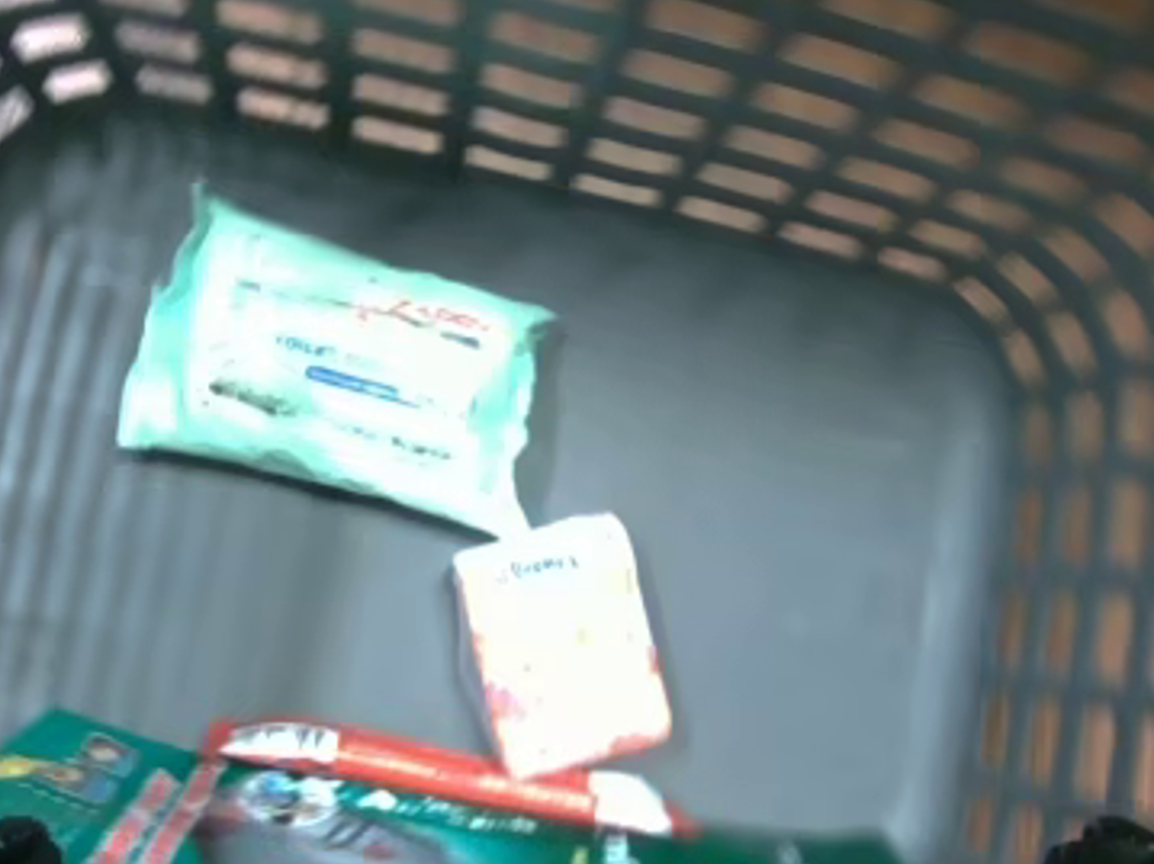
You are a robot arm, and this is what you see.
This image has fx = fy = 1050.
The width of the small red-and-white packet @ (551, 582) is 0.054 meters.
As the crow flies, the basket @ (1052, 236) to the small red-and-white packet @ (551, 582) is 0.184 meters.
